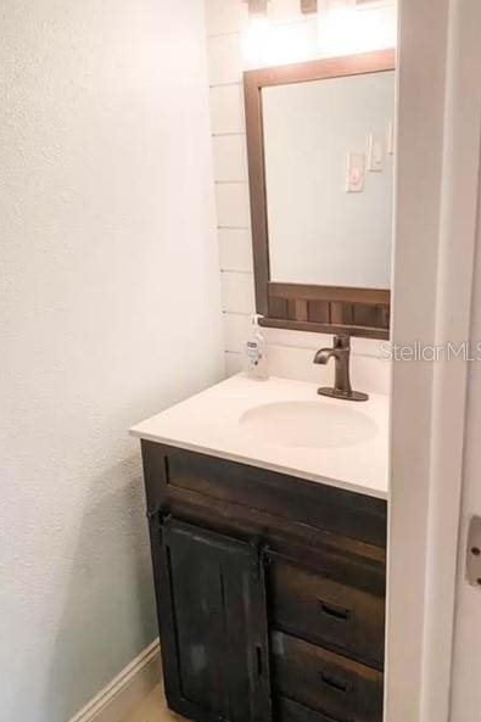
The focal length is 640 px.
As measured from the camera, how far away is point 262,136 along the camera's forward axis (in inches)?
72.3

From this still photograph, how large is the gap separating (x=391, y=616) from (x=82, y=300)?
1083mm

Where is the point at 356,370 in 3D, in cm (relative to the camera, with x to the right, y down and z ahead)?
(34, 3, 186)

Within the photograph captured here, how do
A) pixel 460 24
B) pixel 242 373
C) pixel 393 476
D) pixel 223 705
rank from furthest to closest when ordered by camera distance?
pixel 242 373, pixel 223 705, pixel 393 476, pixel 460 24

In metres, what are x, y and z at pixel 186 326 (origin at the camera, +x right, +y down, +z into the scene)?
(-0.16, -0.10, 1.95)

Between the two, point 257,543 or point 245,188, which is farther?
point 245,188

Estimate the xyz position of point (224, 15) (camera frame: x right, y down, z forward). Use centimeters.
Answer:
(-5, -100, 181)

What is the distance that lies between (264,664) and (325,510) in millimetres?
472

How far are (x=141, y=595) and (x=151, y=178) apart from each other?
4.03 feet

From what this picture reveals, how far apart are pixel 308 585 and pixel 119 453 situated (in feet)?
2.07

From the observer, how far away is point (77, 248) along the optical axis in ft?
5.10

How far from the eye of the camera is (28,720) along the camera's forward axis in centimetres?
160

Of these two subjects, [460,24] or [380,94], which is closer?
[460,24]

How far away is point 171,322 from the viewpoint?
6.19ft

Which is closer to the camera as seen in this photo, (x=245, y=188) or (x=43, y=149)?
(x=43, y=149)

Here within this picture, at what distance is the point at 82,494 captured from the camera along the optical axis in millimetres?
1673

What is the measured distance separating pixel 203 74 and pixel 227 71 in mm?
71

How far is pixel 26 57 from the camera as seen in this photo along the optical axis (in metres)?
1.37

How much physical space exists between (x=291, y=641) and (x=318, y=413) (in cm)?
60

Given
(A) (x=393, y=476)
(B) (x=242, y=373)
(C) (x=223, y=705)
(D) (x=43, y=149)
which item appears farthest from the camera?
(B) (x=242, y=373)

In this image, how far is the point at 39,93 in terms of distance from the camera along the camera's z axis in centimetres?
141

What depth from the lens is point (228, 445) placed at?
1.53m

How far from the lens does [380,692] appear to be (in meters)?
1.44
